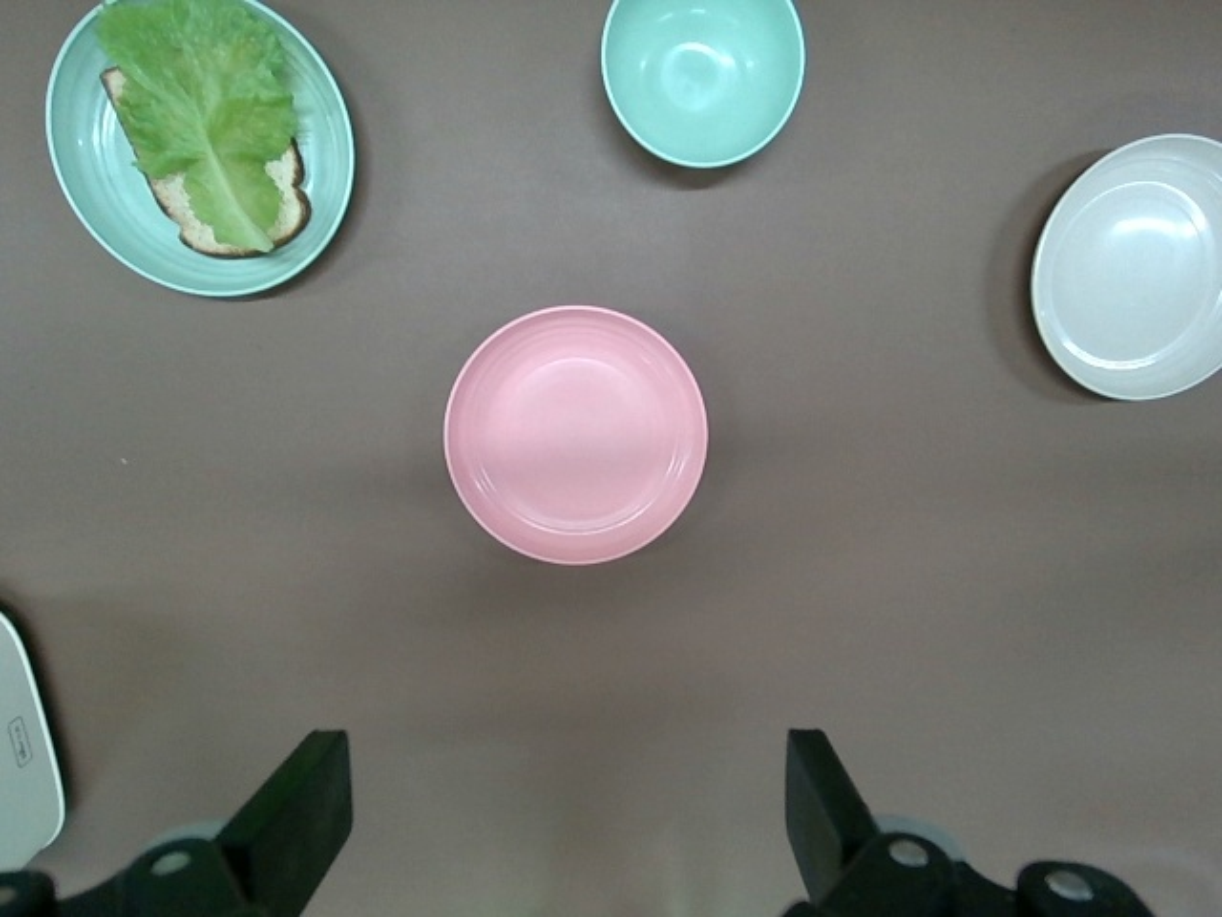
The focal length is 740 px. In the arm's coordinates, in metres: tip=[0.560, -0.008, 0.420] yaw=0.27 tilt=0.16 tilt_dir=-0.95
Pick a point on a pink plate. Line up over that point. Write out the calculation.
Pink plate: pixel (575, 415)
Going straight down, the gripper lands at: (572, 417)
Offset right in the image ≈ 0.002 m
Offset up in the image ≈ 0.001 m
Image right, in the arm's axes = (cos(yaw), sin(yaw)) = (cos(0.27), sin(0.27)) = (0.964, 0.267)
Image up, in the arm's axes = (-sin(yaw), cos(yaw)) = (-0.267, 0.964)
Move = offset right · image right + offset up · image up = 0.002 · (0.964, 0.267) + 0.001 · (-0.267, 0.964) = (0.002, 0.001) m
Target = tip + move = (0.560, -0.008) + (0.002, 0.001) = (0.562, -0.007) m
Length of the move = √(0.002² + 0.001²) = 0.002 m
Lined up already (within 0.02 m)? 0.002 < 0.02, so yes
